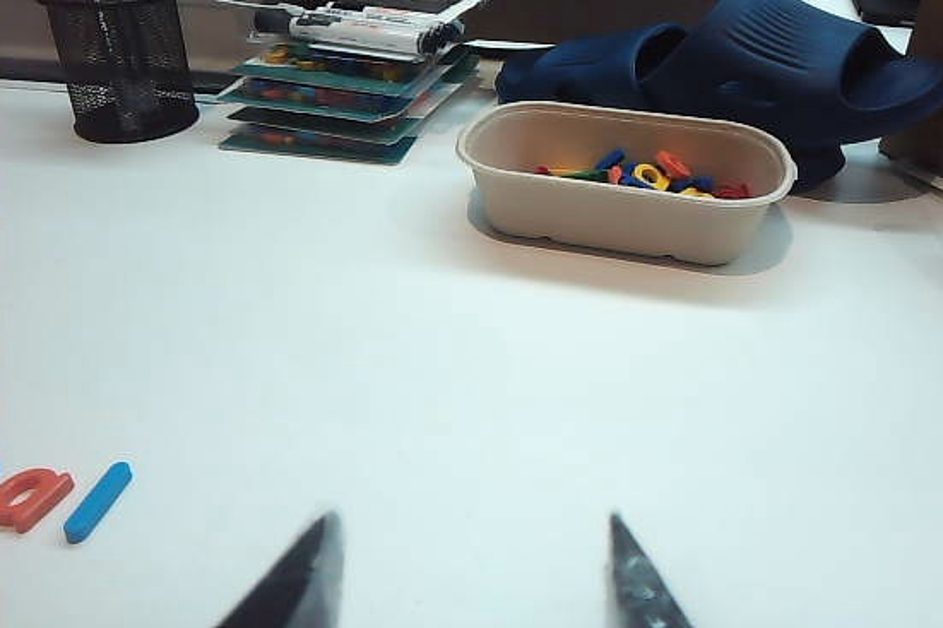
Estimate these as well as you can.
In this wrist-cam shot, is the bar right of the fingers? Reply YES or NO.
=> NO.
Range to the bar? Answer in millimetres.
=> Roughly 276 mm.
